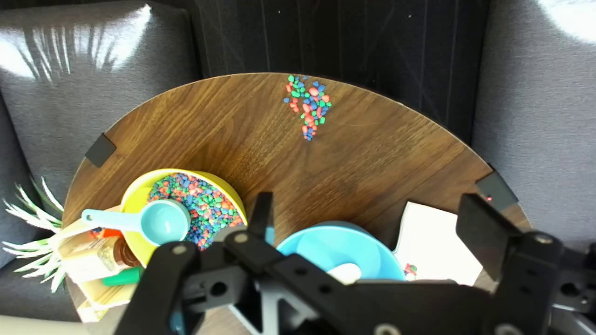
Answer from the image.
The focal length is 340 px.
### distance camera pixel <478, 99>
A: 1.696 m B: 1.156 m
B: 1.156 m

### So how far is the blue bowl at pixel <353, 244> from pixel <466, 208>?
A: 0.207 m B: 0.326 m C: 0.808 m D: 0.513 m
B: 0.326 m

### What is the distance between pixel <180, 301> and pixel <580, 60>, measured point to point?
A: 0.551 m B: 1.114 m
B: 1.114 m

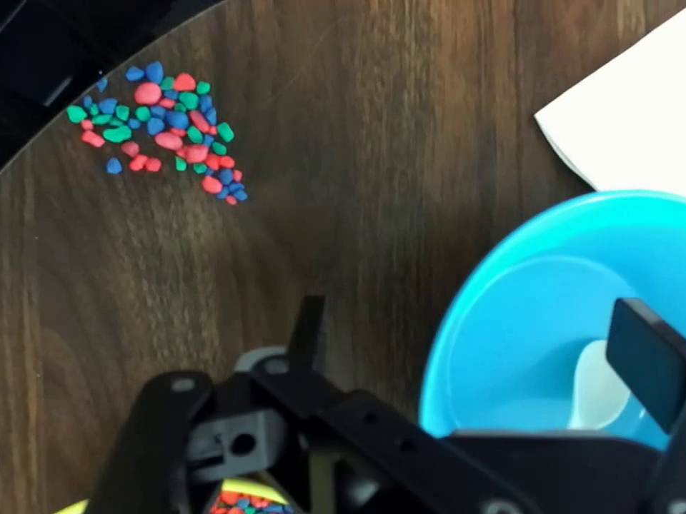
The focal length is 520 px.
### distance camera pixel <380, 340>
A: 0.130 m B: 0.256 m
B: 0.256 m

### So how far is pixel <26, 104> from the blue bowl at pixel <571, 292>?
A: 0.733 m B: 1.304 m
B: 1.304 m

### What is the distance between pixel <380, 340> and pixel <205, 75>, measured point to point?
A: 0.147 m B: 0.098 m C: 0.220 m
A: 0.147 m

